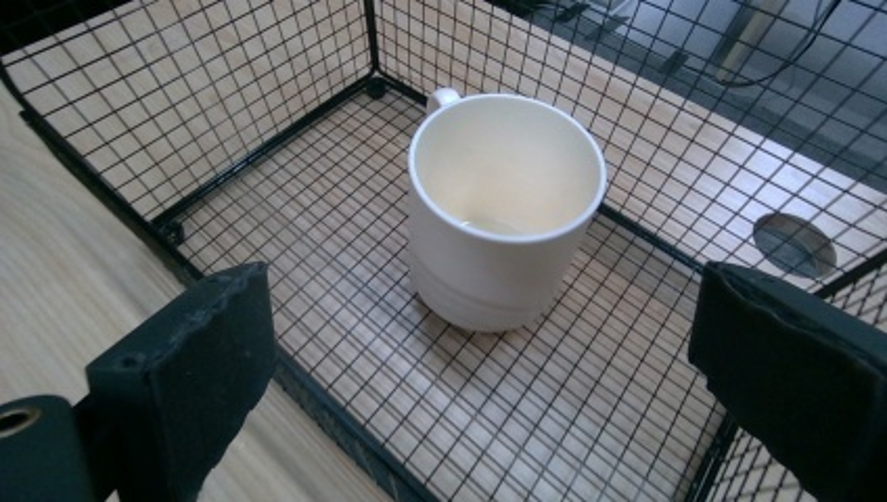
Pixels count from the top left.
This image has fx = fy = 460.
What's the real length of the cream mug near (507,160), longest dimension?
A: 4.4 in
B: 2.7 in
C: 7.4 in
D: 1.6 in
A

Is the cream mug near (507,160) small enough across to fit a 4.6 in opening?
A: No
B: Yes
B

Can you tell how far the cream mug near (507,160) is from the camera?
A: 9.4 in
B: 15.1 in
A

